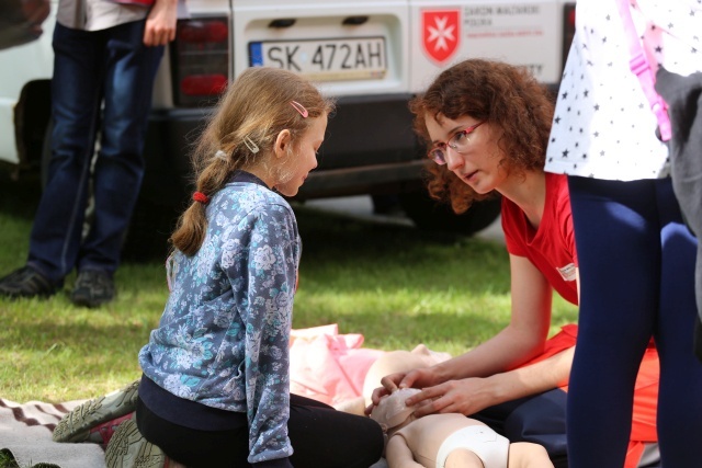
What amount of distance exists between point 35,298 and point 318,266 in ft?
6.98

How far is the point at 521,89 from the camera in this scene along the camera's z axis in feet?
17.9

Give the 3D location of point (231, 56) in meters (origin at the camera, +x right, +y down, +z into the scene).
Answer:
(-0.48, -0.72, 8.58)

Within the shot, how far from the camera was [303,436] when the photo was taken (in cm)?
508

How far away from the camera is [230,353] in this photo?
4.75m

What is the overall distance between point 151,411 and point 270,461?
1.16 feet

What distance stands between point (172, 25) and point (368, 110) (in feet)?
4.36

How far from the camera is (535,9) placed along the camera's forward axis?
32.0 ft

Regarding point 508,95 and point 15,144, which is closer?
point 508,95

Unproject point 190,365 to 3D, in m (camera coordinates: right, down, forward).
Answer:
(-0.36, 0.30, 4.78)

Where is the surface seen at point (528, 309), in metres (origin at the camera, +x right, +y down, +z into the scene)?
(0.50, 0.21, 6.00)

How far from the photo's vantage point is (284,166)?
16.3 ft

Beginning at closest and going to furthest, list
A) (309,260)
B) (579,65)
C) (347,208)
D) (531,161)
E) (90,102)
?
(579,65) → (531,161) → (90,102) → (309,260) → (347,208)

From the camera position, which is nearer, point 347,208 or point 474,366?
point 474,366

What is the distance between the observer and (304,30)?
8834 mm

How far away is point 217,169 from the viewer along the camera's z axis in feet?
16.3

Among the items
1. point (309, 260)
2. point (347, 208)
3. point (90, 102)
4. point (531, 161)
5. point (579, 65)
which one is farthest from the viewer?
point (347, 208)

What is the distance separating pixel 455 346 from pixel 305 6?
176 centimetres

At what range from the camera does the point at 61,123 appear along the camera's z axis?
8.43 m

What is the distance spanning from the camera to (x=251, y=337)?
4.64 metres

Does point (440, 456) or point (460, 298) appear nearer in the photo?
point (440, 456)

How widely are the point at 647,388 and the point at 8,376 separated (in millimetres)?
2367

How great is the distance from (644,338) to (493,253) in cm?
672
